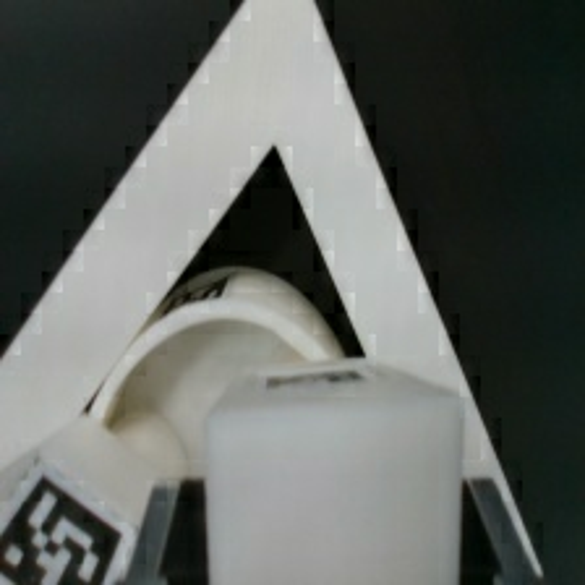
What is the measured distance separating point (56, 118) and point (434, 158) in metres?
0.128

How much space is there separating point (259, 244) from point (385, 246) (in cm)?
4.9

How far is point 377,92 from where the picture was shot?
0.456ft

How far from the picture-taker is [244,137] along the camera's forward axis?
0.370 feet

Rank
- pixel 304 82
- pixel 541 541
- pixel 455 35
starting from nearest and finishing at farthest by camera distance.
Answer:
pixel 304 82 → pixel 455 35 → pixel 541 541

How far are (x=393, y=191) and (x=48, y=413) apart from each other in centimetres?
11.5

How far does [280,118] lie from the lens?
11.2cm

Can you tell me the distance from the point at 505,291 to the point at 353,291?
0.065m

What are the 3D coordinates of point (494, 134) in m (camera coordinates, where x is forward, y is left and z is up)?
(0.141, -0.067, 0.029)

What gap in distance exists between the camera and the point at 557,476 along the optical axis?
156 millimetres

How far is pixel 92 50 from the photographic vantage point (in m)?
0.137

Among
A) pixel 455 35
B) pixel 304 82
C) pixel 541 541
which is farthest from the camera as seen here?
pixel 541 541

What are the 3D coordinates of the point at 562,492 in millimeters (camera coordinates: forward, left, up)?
(157, -101, -44)

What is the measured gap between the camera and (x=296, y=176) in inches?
4.48

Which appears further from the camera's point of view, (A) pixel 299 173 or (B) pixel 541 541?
(B) pixel 541 541

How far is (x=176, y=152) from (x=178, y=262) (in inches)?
0.68

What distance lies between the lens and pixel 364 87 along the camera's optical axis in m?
0.139

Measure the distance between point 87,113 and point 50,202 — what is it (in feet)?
0.072

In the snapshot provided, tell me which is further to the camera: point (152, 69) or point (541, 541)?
point (541, 541)

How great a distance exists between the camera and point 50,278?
0.146 metres

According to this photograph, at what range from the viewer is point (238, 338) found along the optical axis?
14.8 centimetres

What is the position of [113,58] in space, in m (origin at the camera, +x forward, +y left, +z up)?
(0.137, 0.061, 0.043)

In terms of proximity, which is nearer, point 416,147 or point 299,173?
point 299,173
